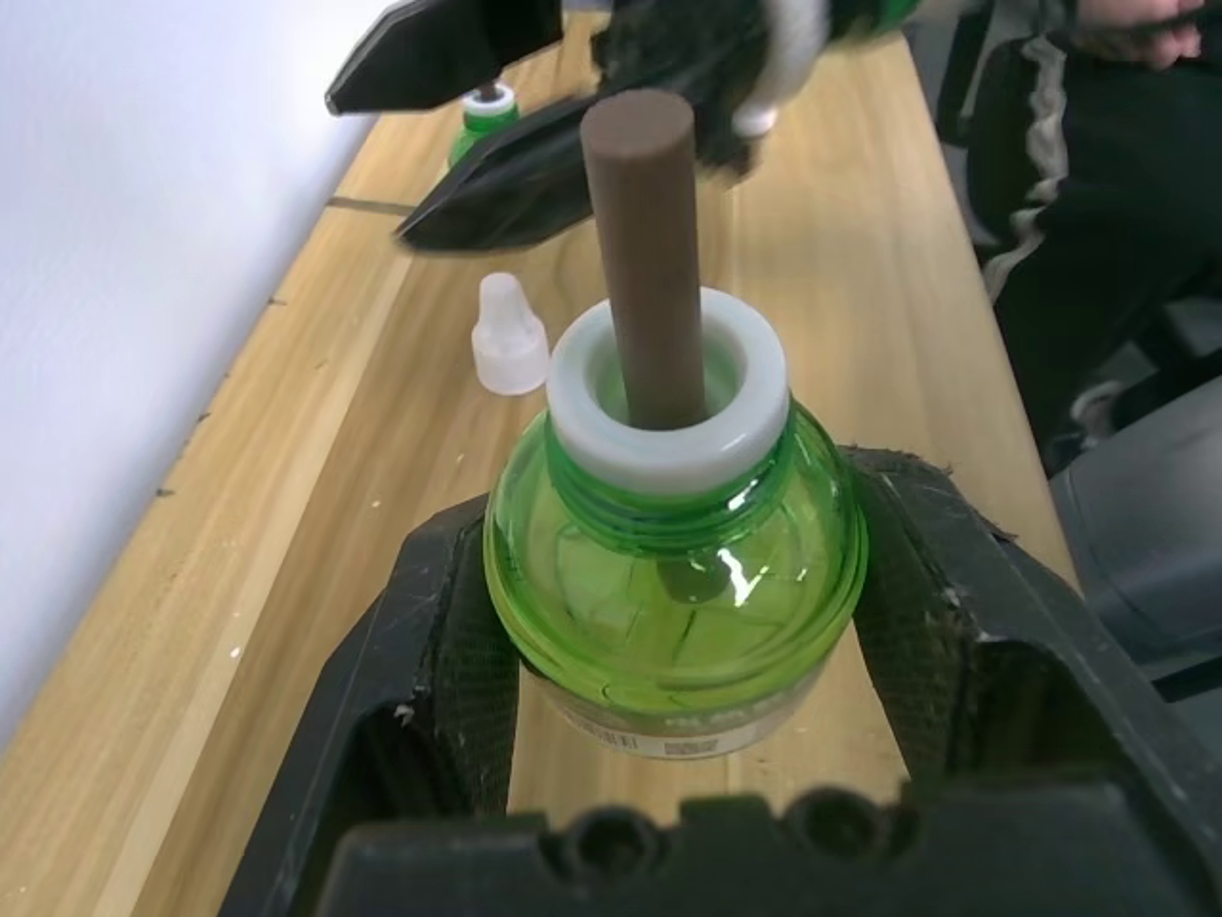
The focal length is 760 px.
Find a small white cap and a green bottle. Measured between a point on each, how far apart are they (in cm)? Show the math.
Small white cap: at (510, 335), depth ~ 28.3 cm
Green bottle: at (676, 572), depth ~ 7.5 cm
Difference across the image ~ 7.2 cm
Depth difference = 28.3 - 7.5 = 20.8 cm
Distance = sqrt(difference across the image**2 + depth difference**2) = sqrt(7.2**2 + 20.8**2) = 22.0 cm
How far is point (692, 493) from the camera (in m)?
0.069
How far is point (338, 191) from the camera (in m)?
0.384
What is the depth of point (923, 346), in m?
0.314
